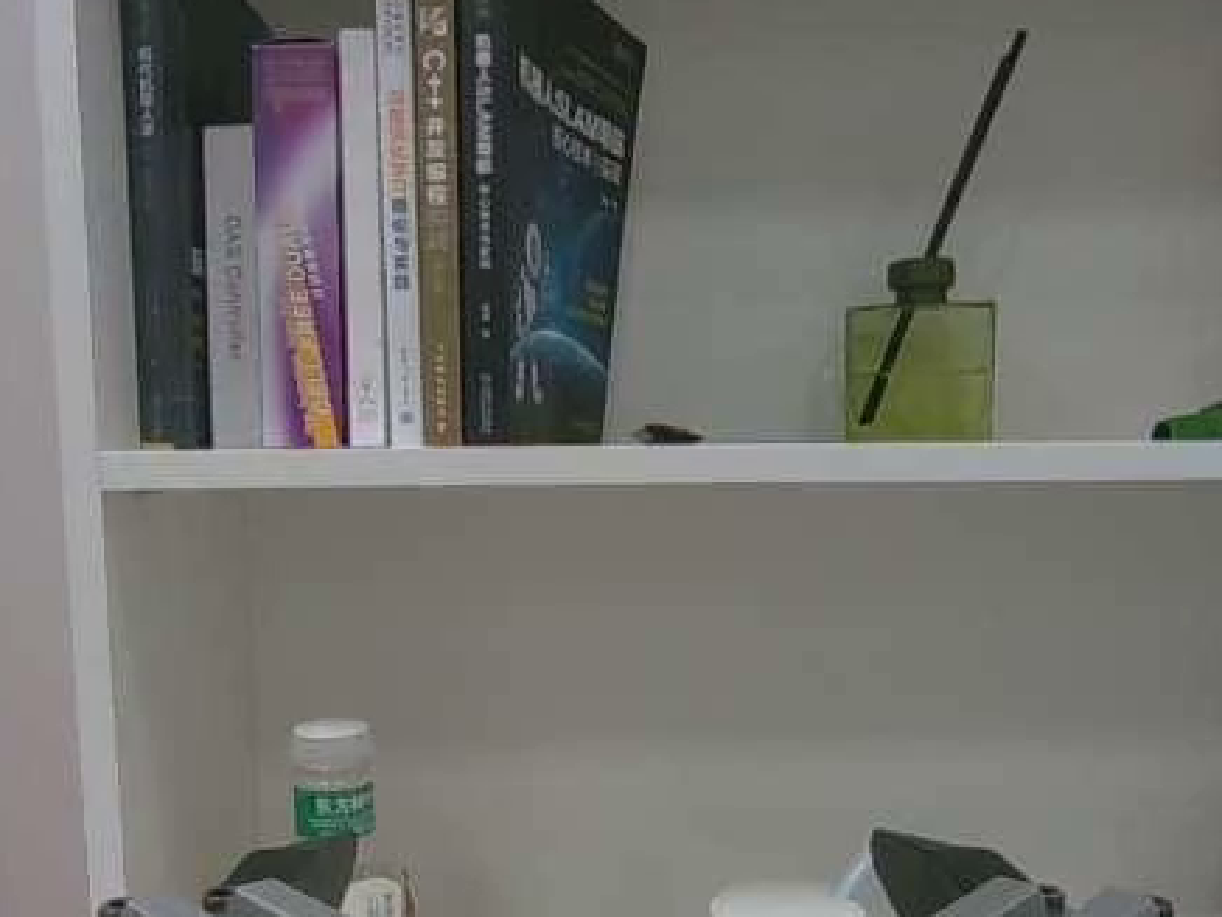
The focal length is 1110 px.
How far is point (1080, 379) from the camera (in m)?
0.755
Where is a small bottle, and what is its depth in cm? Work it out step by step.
Pixel: (937, 388)
Edges: (847, 350), (993, 350)
Apparent size = 993 - 847 = 146 px
True size ≈ 8.7 cm
Depth = focal length · true size / apparent size = 1110 · 8.7 / 146 = 66.1 cm
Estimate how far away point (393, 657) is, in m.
0.773
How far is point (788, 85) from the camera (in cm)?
72.6
